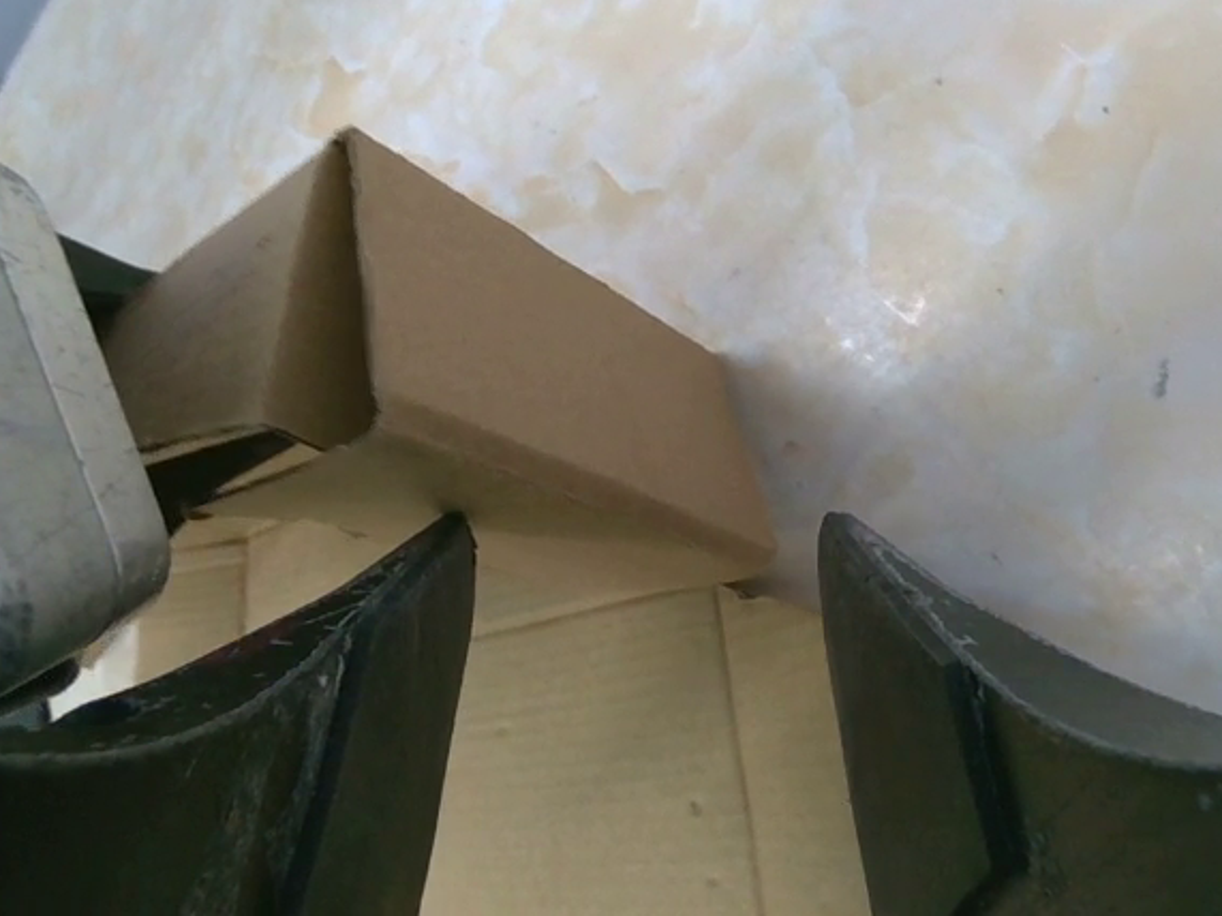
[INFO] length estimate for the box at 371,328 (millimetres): 110
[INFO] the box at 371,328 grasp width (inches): 2.3
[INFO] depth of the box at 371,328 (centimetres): 11.9
